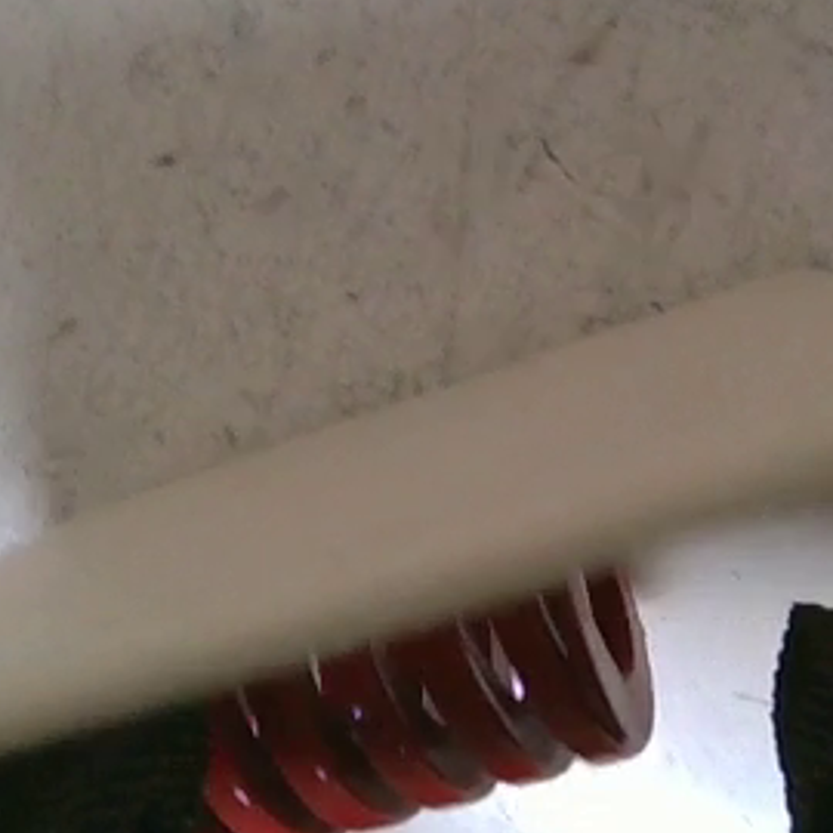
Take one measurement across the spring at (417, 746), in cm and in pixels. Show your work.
True span ≈ 1.6 cm
Edges: (387, 642), (434, 805)
Apparent span = sqrt((434 - 387)^2 + (805 - 642)^2) = 170 px
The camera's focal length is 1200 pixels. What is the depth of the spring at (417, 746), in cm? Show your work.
Depth = focal length * true span / apparent span = 1200 * 1.6 / 170 = 11.3 cm
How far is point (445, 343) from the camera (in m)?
0.12
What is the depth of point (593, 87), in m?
0.11
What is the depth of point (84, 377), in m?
0.13
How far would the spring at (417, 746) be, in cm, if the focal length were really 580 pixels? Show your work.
Depth = focal length * true span / apparent span = 580 * 1.6 / 170 = 5.5 cm
